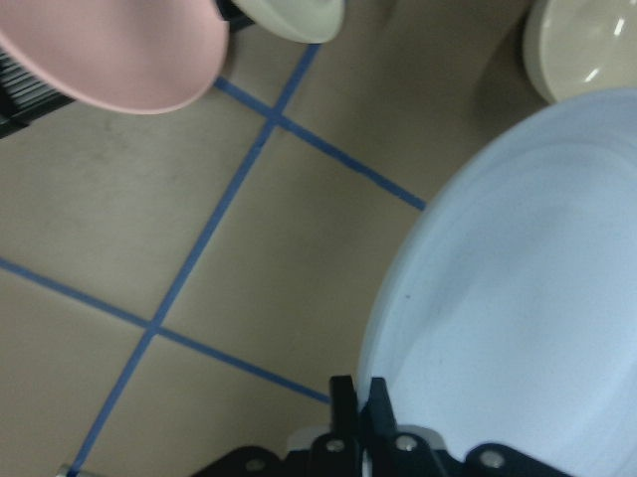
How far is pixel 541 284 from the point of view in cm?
21.3

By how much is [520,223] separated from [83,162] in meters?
0.344

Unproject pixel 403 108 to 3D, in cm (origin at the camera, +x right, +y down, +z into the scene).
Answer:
(7.5, -12.0, 41.9)

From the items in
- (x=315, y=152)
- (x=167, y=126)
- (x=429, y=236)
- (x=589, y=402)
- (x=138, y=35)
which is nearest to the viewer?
(x=429, y=236)

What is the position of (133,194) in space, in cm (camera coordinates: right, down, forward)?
(-16.1, -4.0, 39.7)

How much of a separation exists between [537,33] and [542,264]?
0.920 ft

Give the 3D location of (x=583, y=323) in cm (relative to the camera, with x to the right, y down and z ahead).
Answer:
(12.7, 4.0, 22.3)

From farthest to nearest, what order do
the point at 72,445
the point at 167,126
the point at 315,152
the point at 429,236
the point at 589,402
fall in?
the point at 72,445 > the point at 315,152 > the point at 167,126 > the point at 589,402 > the point at 429,236

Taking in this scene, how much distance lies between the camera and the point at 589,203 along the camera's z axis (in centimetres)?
20.4

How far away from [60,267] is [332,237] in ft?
0.798

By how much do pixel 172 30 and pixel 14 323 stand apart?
0.289 metres

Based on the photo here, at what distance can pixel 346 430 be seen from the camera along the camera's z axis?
0.122 meters

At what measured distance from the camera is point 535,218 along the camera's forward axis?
195mm

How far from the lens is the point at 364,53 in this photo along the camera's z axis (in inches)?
15.73

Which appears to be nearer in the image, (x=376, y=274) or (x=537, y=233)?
(x=537, y=233)

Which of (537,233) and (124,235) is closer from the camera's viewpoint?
(537,233)

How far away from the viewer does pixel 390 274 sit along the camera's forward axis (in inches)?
7.30

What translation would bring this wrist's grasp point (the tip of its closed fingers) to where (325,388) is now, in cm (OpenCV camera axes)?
(-0.7, 9.7, 32.3)

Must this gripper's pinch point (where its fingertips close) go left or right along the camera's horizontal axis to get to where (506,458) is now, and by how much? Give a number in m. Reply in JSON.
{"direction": "right", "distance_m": 0.029}

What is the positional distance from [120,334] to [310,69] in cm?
29.5

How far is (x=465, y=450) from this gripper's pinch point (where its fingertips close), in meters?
0.081

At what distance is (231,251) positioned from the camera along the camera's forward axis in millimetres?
426

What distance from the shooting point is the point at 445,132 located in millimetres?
432

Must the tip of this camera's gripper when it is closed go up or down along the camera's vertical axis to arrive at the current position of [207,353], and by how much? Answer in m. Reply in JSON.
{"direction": "down", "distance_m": 0.052}

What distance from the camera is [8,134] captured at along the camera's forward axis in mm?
366

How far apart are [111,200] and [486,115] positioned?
346 mm

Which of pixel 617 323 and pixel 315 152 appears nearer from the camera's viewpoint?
pixel 617 323
